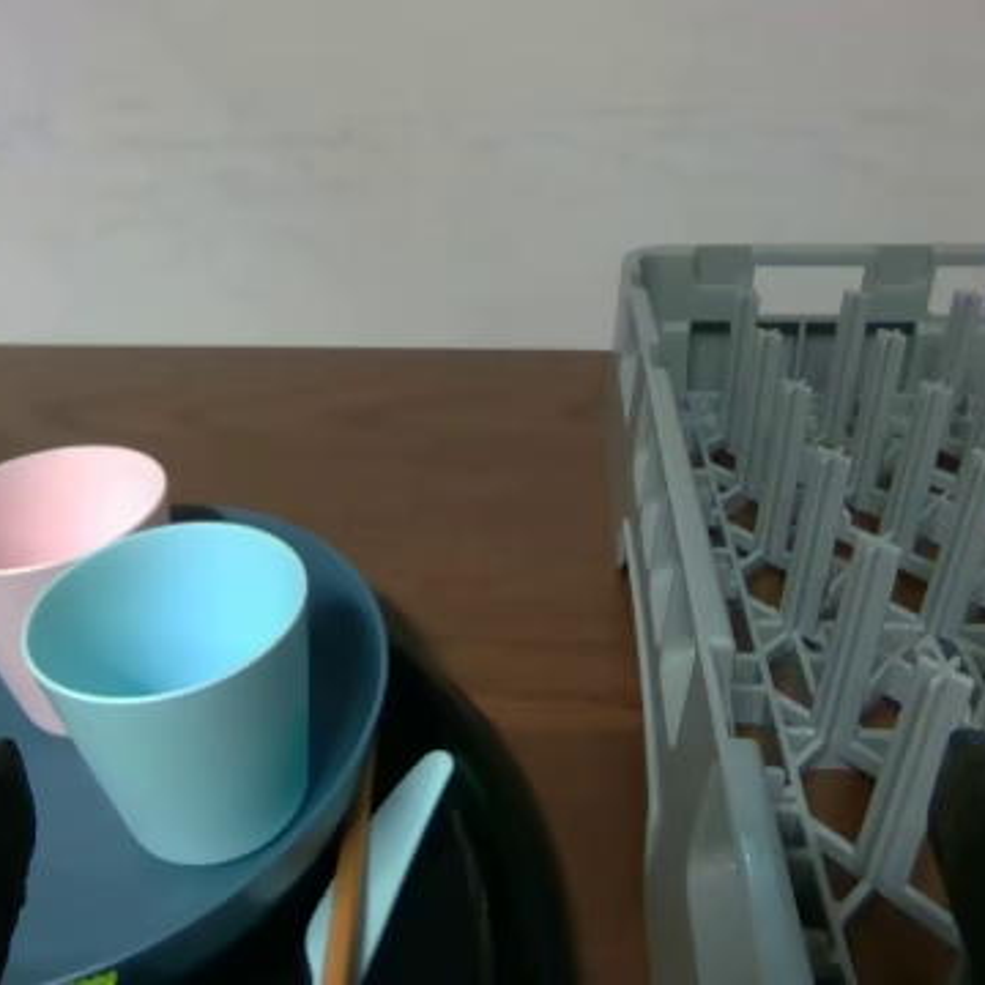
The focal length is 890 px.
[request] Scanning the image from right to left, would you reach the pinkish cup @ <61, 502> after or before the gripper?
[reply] After
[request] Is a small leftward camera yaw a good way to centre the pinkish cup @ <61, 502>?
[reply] Yes
